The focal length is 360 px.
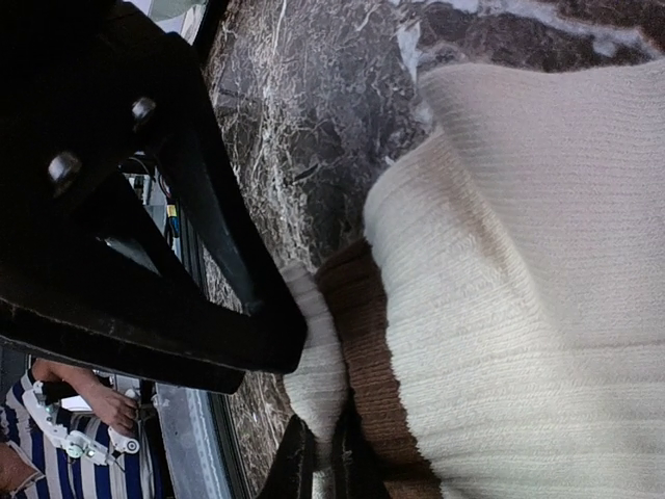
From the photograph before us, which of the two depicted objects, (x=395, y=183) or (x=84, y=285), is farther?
(x=395, y=183)

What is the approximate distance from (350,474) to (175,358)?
52 mm

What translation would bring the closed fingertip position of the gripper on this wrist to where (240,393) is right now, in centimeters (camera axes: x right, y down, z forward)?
(-4.5, 2.7, 8.8)

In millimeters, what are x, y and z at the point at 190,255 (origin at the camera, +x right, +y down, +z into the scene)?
(-116, 4, 298)

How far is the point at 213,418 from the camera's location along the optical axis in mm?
232

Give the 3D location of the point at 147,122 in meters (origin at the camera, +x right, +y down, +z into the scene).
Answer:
(-0.036, -0.026, 0.063)

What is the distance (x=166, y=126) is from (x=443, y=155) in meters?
0.059

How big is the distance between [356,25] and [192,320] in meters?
0.100

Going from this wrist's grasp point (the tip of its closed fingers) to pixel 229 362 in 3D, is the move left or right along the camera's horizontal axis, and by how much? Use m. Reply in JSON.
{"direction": "left", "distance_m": 0.020}

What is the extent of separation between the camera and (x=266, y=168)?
0.509 ft

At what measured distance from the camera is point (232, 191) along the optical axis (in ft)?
0.252

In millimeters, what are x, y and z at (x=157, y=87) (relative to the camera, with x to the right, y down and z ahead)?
(-34, -33, 62)

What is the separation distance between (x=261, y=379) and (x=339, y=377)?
0.084 m

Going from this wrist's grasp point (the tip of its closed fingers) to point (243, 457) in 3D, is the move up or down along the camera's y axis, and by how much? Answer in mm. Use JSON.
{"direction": "down", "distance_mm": 70}

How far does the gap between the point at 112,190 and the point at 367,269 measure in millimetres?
75

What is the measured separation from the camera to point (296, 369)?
0.278ft

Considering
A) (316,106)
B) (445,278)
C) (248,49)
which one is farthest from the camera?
(248,49)

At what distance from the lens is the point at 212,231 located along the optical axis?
0.253 feet

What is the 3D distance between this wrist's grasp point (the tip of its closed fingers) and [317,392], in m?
0.021

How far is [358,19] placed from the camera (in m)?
0.098

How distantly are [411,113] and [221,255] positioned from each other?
2.20 inches

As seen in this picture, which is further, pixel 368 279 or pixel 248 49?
pixel 248 49

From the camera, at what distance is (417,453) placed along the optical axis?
6.4cm

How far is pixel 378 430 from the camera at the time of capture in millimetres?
72

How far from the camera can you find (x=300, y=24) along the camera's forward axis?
0.134 m

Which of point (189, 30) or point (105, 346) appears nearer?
point (105, 346)

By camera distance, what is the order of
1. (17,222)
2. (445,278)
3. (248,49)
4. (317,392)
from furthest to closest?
1. (248,49)
2. (317,392)
3. (445,278)
4. (17,222)
